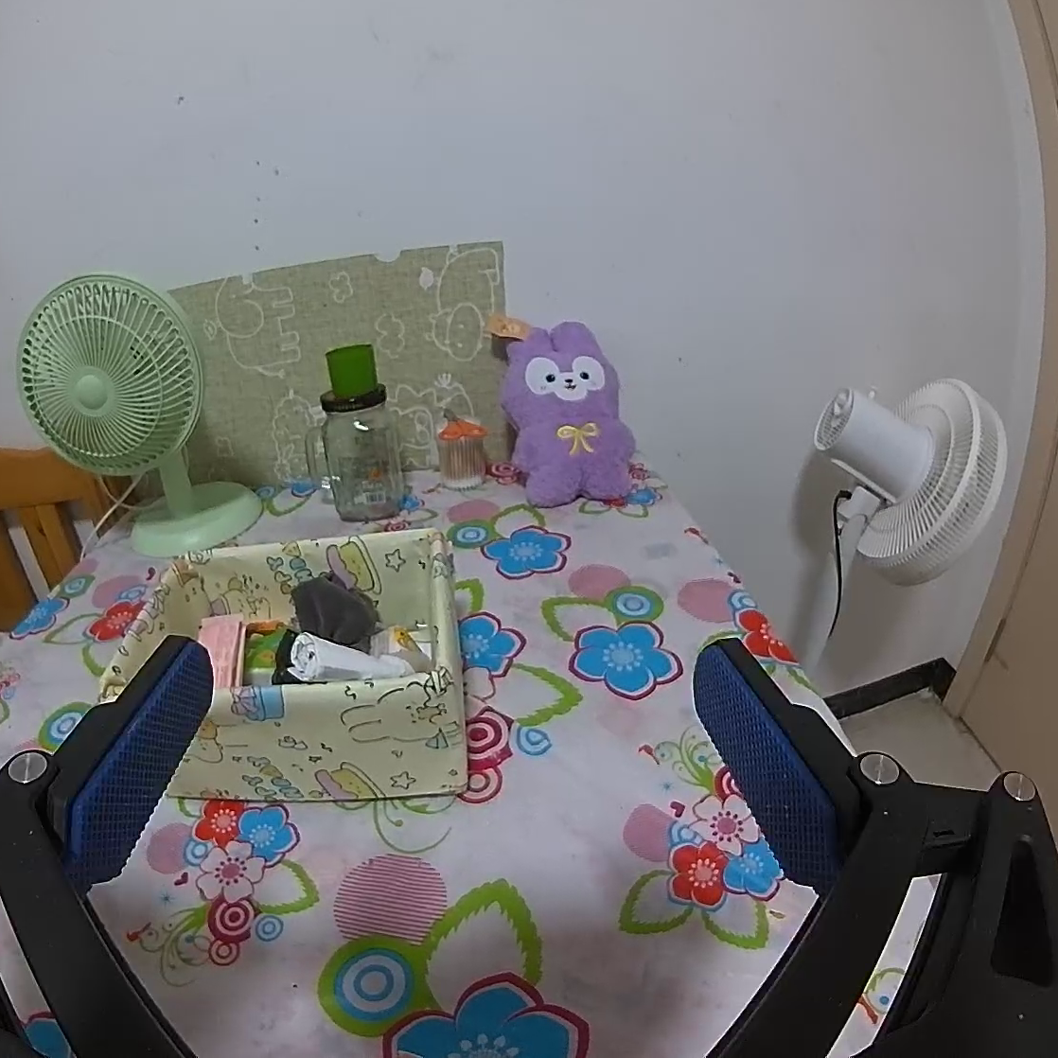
1. If a scanner swept across the photo starting from its right edge, which would it reach first, the purple plush bunny or the white floor fan at (926, 462)?
the white floor fan
2. A person stands opposite the camera, facing it. Is 'reach right from the purple plush bunny' the right advice for getting the white floor fan at (926, 462)?
no
3. If this picture were rotated 180 degrees, would the green lid end up to the left or right of the green desk fan at (112, 372)?
left
4. Which of the green desk fan at (112, 372) or the green lid would a right-to-left scan of the image pass over first?
the green lid
